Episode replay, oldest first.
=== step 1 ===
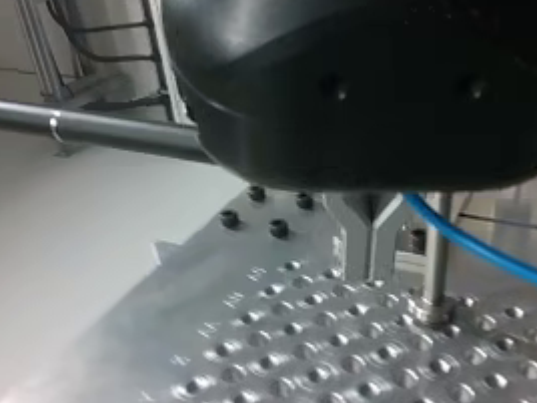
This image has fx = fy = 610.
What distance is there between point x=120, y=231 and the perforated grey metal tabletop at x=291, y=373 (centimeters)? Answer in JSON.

{"value_cm": 153}

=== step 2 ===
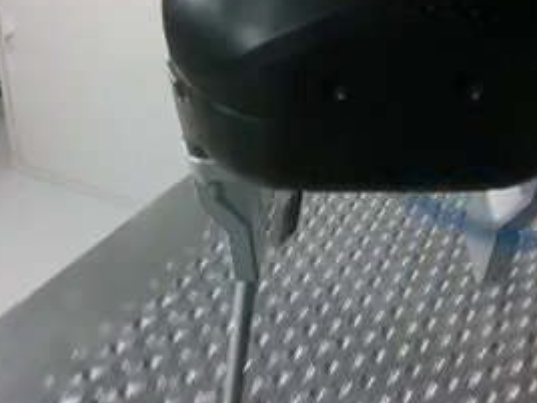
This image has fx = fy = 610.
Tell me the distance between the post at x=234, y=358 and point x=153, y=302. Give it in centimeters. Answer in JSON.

{"value_cm": 10}

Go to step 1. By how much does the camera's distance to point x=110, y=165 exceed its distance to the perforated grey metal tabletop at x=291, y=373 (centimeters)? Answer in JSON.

{"value_cm": 184}

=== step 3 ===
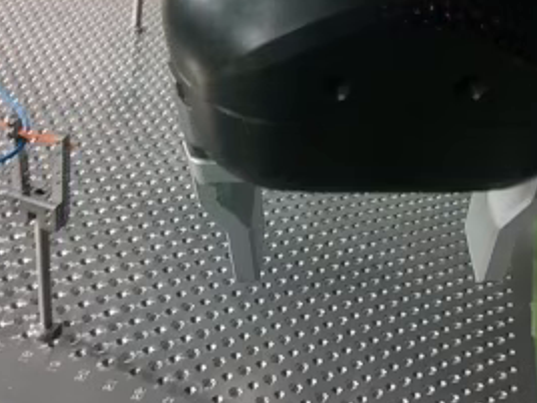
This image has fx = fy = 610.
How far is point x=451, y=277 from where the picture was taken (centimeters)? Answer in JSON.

{"value_cm": 57}

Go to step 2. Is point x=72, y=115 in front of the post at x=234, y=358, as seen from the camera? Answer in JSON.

{"value": false}

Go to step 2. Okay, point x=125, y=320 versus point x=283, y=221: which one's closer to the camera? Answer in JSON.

{"value": "point x=283, y=221"}

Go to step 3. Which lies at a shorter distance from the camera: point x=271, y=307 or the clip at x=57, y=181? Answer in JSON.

{"value": "clip at x=57, y=181"}

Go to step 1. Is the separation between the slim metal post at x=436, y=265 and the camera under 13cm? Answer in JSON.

{"value": false}

